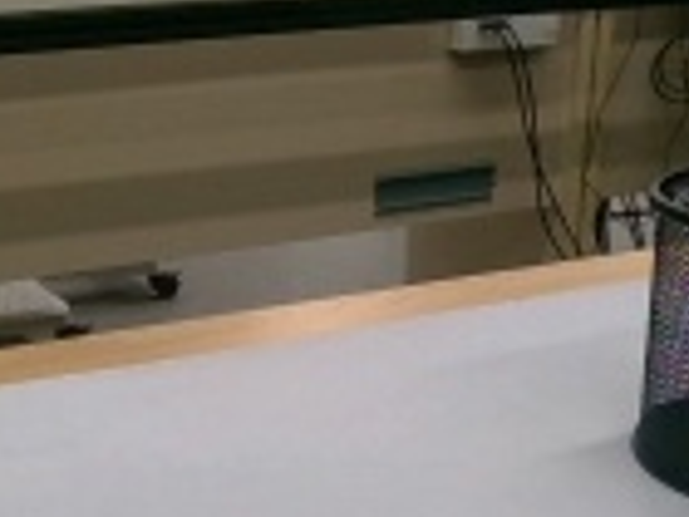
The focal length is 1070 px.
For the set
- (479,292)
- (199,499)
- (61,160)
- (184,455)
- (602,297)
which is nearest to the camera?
(199,499)

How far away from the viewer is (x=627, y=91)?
5.907 feet

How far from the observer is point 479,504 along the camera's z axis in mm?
364

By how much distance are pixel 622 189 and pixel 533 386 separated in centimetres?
146.5

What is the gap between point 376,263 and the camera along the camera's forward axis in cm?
241.0

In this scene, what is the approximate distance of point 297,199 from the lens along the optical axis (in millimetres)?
1639

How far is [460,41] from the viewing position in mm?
1649

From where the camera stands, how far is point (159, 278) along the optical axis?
229.0cm

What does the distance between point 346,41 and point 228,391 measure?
1.193m

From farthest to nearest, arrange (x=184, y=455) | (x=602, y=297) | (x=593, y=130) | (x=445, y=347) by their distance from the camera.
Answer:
(x=593, y=130) > (x=602, y=297) > (x=445, y=347) > (x=184, y=455)

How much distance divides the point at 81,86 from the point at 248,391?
1.092 meters

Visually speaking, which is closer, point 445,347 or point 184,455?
point 184,455

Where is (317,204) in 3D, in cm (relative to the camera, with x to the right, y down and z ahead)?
(-4.5, -8.0, 165.3)

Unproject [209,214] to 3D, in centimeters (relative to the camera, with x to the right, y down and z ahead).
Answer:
(-20.3, -6.4, 158.7)

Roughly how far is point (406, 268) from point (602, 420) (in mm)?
1937

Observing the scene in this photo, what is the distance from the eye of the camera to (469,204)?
1.752m

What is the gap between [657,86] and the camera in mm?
1821

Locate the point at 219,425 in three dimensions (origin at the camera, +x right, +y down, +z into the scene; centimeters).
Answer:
(-5.0, 6.7, 41.8)

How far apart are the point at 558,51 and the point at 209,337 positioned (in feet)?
4.208

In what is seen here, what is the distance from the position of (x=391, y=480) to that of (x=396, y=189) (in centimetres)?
132.7

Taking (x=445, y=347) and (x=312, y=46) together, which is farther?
(x=312, y=46)

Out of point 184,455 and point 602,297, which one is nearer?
point 184,455

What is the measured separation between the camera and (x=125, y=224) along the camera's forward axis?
5.059 feet
